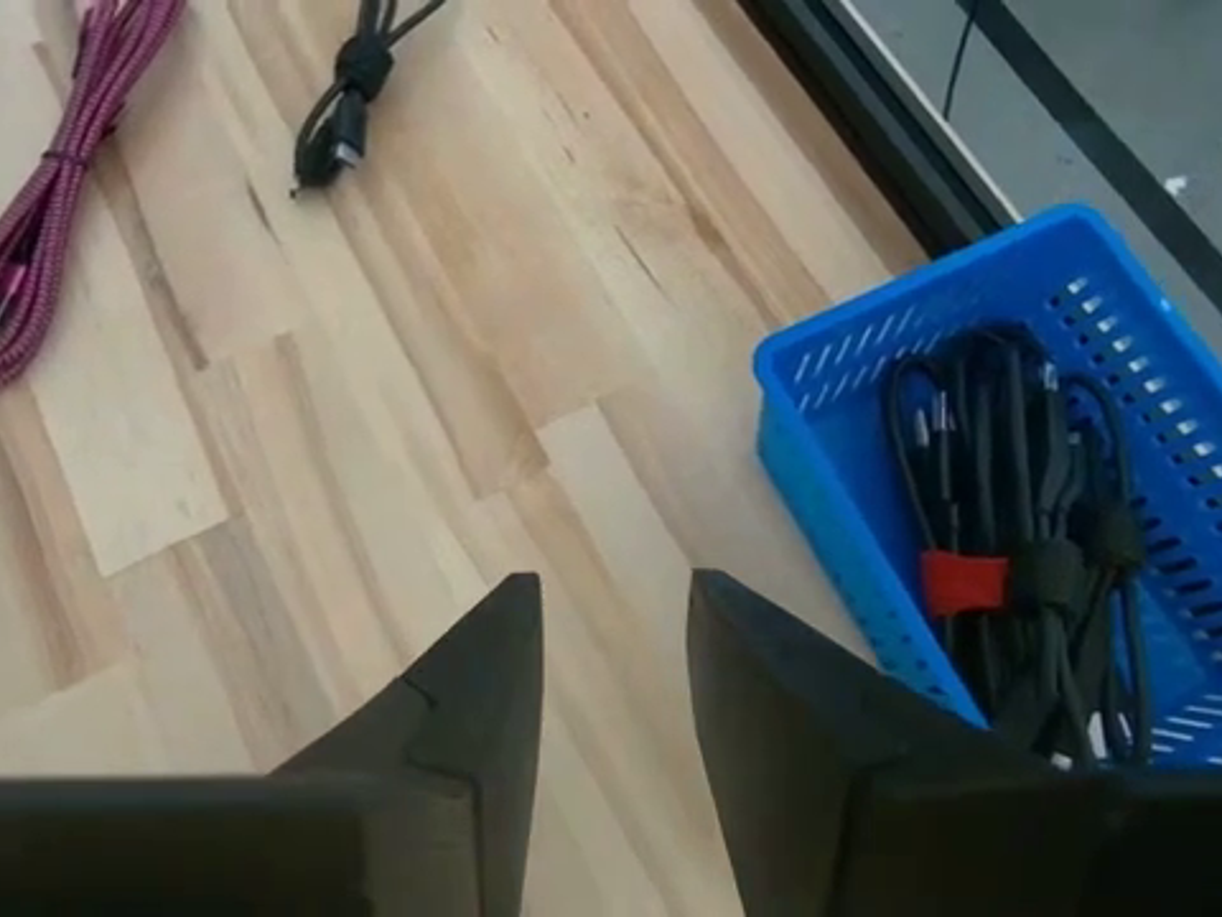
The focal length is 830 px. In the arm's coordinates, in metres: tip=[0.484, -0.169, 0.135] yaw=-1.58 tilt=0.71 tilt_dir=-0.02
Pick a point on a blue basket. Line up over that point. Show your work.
Blue basket: pixel (815, 469)
Going straight down, the gripper lands at: (575, 690)
Gap right in the picture ≈ 0.059 m
Gap up in the picture ≈ 0.050 m
Picture right, in the arm's axes = (cos(yaw), sin(yaw)) = (cos(-1.58), sin(-1.58)) = (-0.009, -1.000)
Picture up, in the arm's axes = (-sin(yaw), cos(yaw)) = (1.000, -0.009)
Move = gap right × picture right + gap up × picture up = 0.059 × (-0.009, -1.000) + 0.050 × (1.000, -0.009) = (0.049, -0.059) m
Target = tip + move = (0.484, -0.169) + (0.049, -0.059) = (0.533, -0.228) m
Length of the move = √(0.049² + (-0.059)²) = 0.077 m
Lined up to begin with (within 0.02 m)? 0.077 ≥ 0.02, so no
